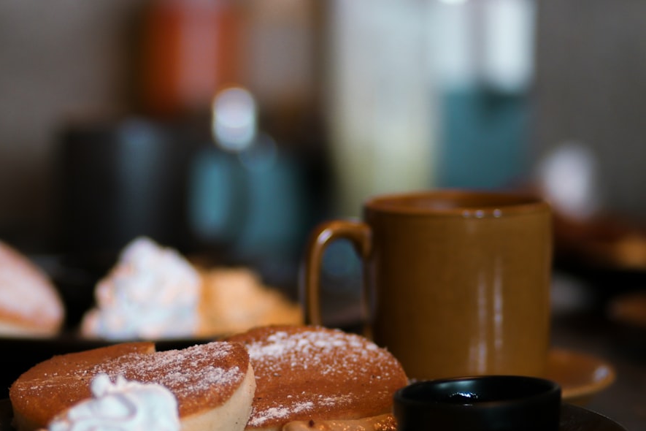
Guess how far the small black bowl at column 484, row 418 is from the lens. No need to be exact. Answer in a sentence. Relative to the camera, the small black bowl at column 484, row 418 sits at a depth of 51 centimeters.
Would you say the spot at pixel column 458, row 335 or the baked dessert at column 182, row 372 is farther from the camera? Answer in a sentence. In terms of distance to the camera, between the spot at pixel column 458, row 335 and the baked dessert at column 182, row 372 the larger belongs to the spot at pixel column 458, row 335.
Compute the depth of the brown ceramic mug at column 450, row 280 in camera coordinates. No need to be exact. Answer in a sentence. Measured from the camera, the brown ceramic mug at column 450, row 280 is 65 centimeters away.
How far apart are the baked dessert at column 182, row 372 and the brown ceramic mug at column 450, row 280 in real space, point to point? No need to be exact. Answer in a sentence. Measured in 3D, the distance from the baked dessert at column 182, row 372 to the brown ceramic mug at column 450, row 280 is 17 centimeters.
Say the depth of the stack of pancakes at column 228, row 383. No need to be exact. Answer in a sentence. The distance from the camera to the stack of pancakes at column 228, row 383 comes out to 53 centimeters.
